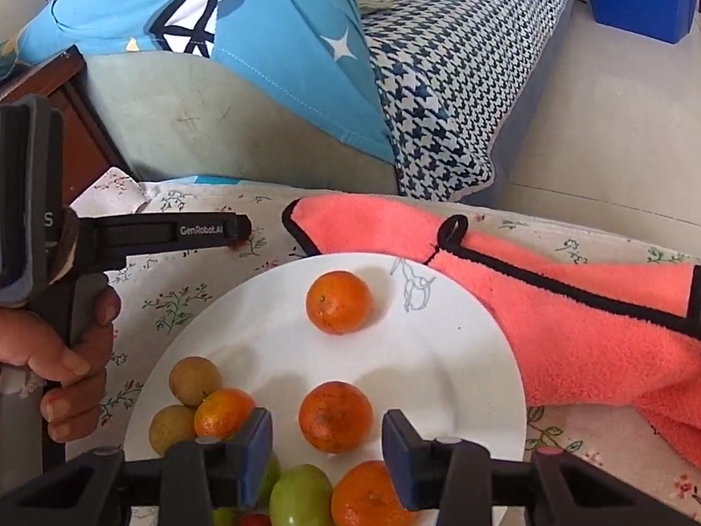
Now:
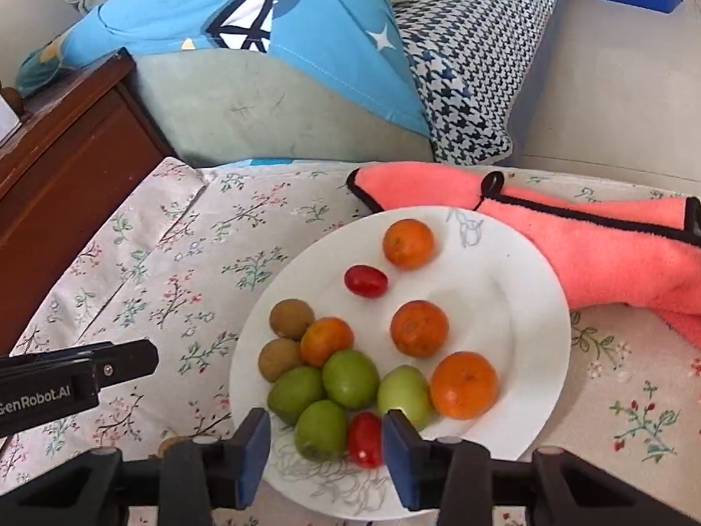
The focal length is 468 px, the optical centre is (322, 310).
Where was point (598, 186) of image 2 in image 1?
[584, 239]
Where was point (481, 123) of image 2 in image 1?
[458, 149]
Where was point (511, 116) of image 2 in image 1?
[496, 142]
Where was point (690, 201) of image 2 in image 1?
[697, 271]
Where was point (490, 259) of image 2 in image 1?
[437, 331]
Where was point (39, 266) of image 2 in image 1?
out of view
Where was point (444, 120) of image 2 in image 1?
[415, 144]
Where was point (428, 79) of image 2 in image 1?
[398, 96]
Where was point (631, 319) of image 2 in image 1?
[606, 419]
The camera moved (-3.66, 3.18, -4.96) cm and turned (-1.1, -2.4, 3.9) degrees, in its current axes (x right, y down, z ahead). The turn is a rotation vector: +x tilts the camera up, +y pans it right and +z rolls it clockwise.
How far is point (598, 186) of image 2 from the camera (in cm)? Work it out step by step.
Same point in image 1: (584, 239)
Lens distortion: too large to triangulate
Depth ≈ 28.9 cm
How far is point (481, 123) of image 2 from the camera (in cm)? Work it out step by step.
Same point in image 1: (458, 149)
Lens distortion: too large to triangulate
Depth ≈ 46.2 cm
